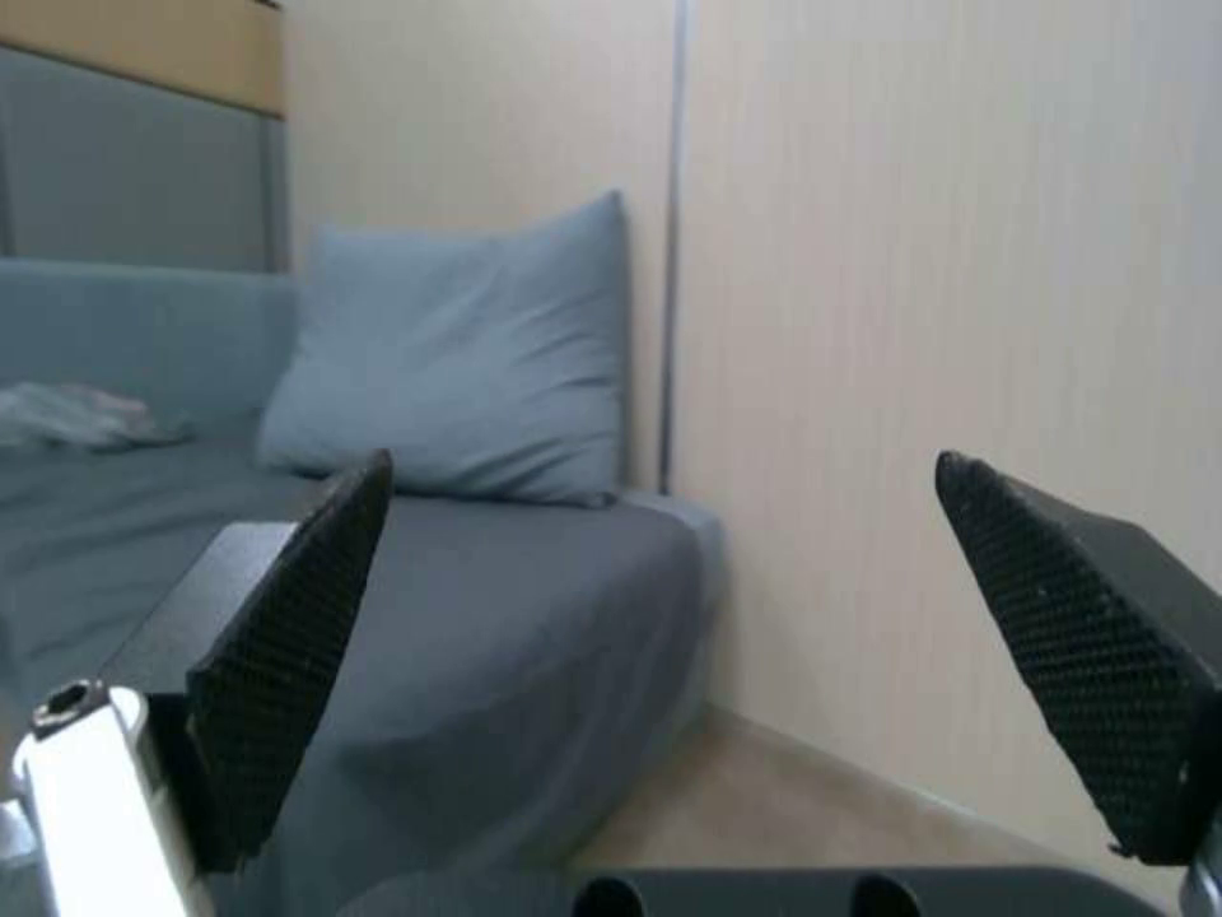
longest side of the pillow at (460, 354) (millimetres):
595
